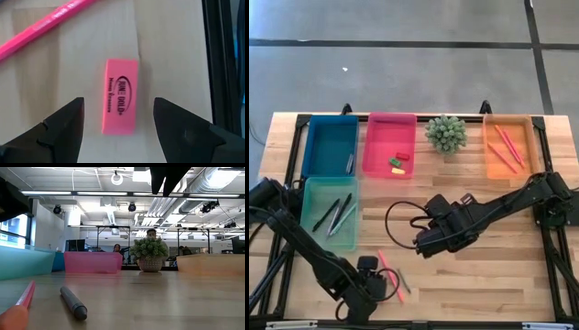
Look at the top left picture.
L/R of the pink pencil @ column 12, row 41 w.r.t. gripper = left
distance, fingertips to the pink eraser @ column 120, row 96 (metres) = 0.02
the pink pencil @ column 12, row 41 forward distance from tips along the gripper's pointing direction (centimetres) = 3
